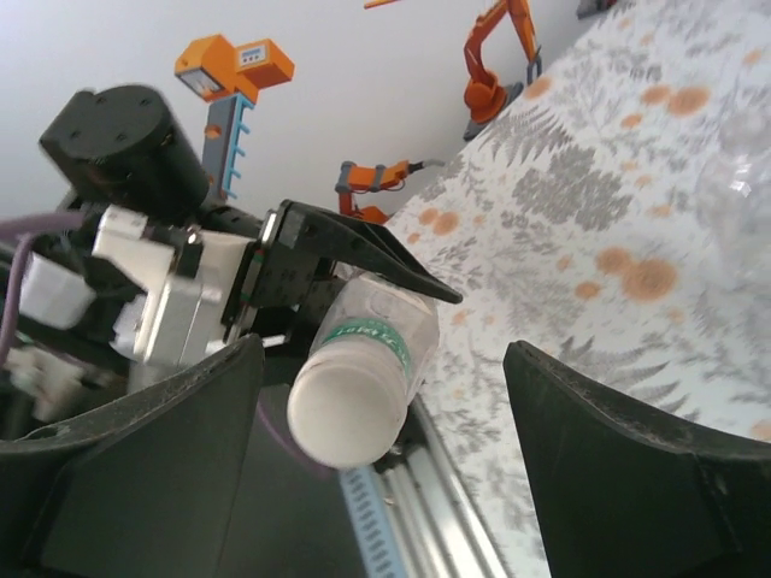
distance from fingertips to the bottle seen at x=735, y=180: 0.287 m
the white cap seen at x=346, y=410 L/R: left
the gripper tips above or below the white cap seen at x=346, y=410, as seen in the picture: above
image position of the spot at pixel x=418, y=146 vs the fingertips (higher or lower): higher
